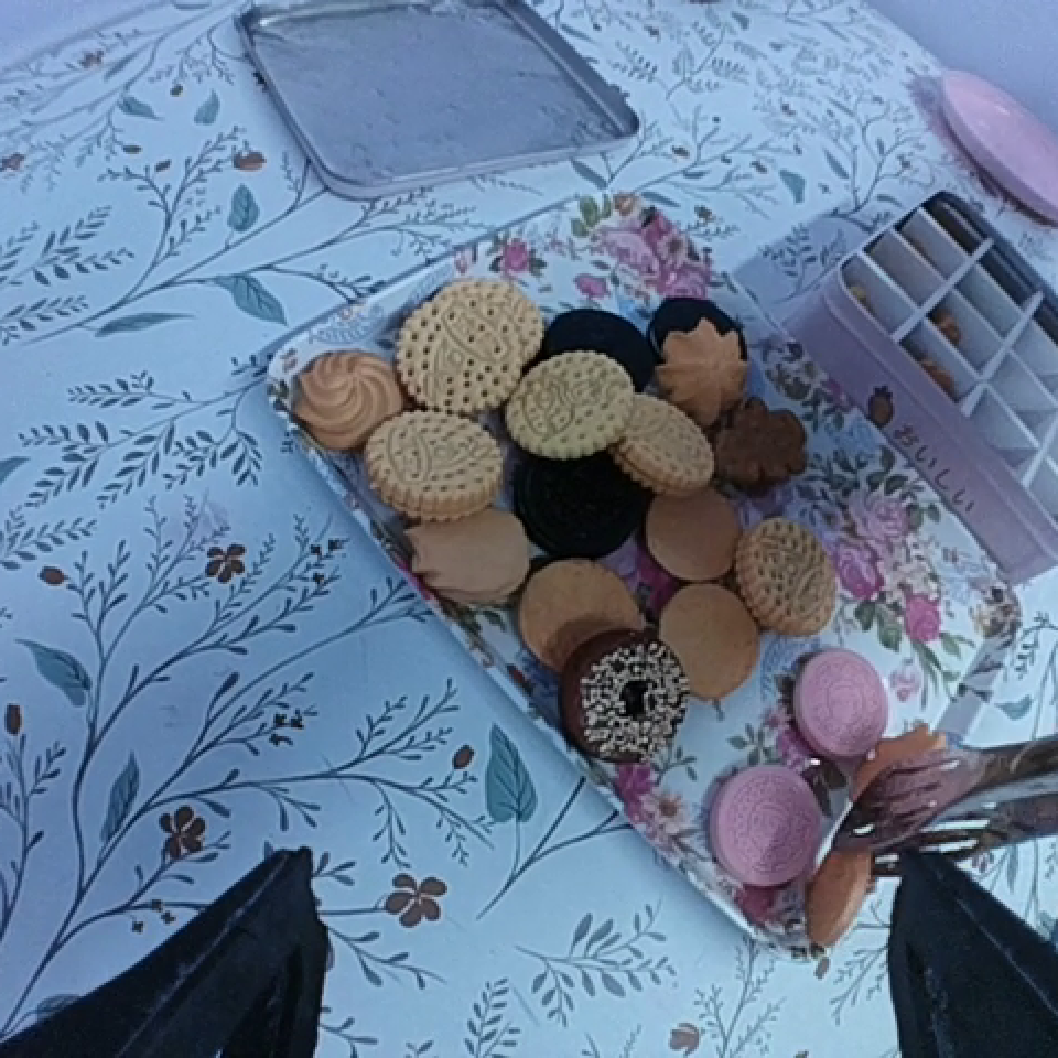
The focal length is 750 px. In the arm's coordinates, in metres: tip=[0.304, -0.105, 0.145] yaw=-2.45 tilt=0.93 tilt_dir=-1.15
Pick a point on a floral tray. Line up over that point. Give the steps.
Floral tray: pixel (644, 243)
Going straight down, the gripper lands at: (455, 866)
Gap right in the picture ≈ 0.071 m
Gap up in the picture ≈ 0.280 m
Picture right, in the arm's axes = (cos(yaw), sin(yaw)) = (cos(-2.45), sin(-2.45)) = (-0.770, -0.638)
Picture up, in the arm's axes = (-sin(yaw), cos(yaw)) = (0.638, -0.770)
Move = gap right × picture right + gap up × picture up = 0.071 × (-0.770, -0.638) + 0.280 × (0.638, -0.770) = (0.124, -0.261) m
Target = tip + move = (0.304, -0.105) + (0.124, -0.261) = (0.428, -0.366) m
Distance to move = √(0.124² + (-0.261)²) = 0.289 m
Lined up already (within 0.02 m)? 0.289 ≥ 0.02, so no
